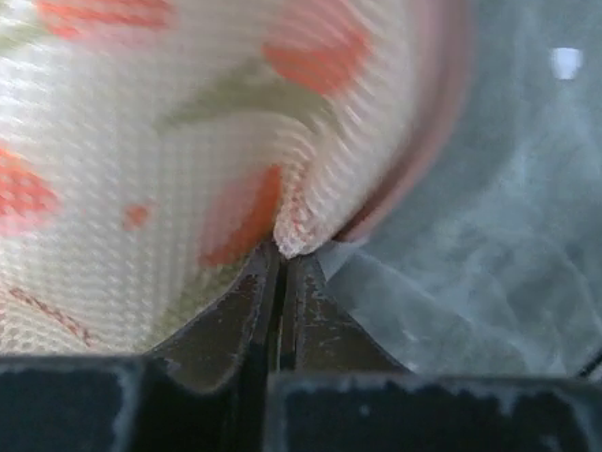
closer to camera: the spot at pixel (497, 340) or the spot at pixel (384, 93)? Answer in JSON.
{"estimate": "spot at pixel (384, 93)"}
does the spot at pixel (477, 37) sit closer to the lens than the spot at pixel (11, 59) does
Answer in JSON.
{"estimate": false}
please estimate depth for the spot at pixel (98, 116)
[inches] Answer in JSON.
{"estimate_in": 4.4}
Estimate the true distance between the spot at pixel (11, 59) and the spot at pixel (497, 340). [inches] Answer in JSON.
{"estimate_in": 6.1}
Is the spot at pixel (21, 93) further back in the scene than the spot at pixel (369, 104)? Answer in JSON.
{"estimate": false}
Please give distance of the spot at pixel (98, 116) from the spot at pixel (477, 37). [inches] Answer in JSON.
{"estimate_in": 4.9}
